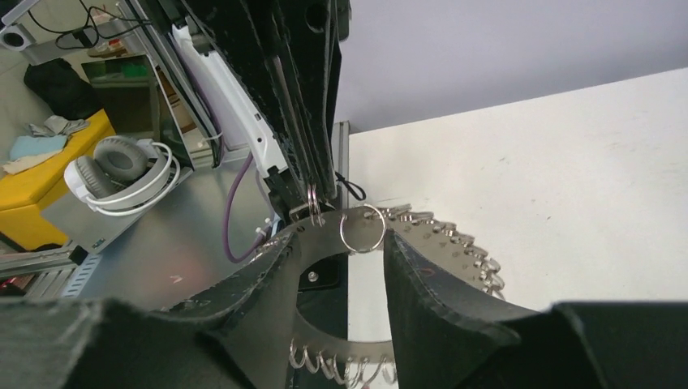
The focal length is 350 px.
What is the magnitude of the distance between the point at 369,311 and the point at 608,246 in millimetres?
297

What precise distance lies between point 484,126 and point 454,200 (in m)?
0.20

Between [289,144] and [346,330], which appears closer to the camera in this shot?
[289,144]

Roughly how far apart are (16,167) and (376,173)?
8.061 ft

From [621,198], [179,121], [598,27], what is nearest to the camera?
[621,198]

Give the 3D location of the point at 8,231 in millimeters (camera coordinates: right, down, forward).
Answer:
(-1922, 194, 1984)

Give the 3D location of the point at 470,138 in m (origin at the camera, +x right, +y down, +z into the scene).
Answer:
(0.224, -0.105, 0.626)

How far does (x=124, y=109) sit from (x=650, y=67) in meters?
1.09

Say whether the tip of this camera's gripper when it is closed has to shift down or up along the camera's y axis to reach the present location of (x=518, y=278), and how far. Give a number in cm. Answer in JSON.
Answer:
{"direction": "down", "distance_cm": 7.8}

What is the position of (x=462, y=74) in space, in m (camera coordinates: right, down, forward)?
(0.232, -0.244, 0.690)

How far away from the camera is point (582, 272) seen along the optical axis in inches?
15.72

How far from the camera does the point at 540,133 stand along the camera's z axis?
59.1 cm

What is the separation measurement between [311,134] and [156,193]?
2.128ft

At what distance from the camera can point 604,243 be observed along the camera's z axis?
418 mm

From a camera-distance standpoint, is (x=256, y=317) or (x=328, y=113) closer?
(x=256, y=317)

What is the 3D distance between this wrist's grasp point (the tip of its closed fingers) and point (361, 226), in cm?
1.6

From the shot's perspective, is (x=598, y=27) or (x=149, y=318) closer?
(x=149, y=318)

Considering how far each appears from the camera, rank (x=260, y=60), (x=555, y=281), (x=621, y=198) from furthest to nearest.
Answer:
(x=621, y=198)
(x=555, y=281)
(x=260, y=60)

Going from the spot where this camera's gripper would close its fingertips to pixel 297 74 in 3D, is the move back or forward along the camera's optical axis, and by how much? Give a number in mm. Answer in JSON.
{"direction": "back", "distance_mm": 19}

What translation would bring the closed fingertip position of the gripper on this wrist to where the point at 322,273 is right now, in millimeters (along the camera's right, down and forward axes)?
(-30, 89, 340)

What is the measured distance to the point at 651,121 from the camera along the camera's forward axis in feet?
1.79

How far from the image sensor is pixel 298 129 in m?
0.14

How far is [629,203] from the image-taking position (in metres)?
0.45

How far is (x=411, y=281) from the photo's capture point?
9.0 cm

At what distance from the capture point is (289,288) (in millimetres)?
107

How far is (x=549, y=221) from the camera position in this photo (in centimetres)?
46.0

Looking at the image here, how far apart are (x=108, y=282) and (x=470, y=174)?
2.067 ft
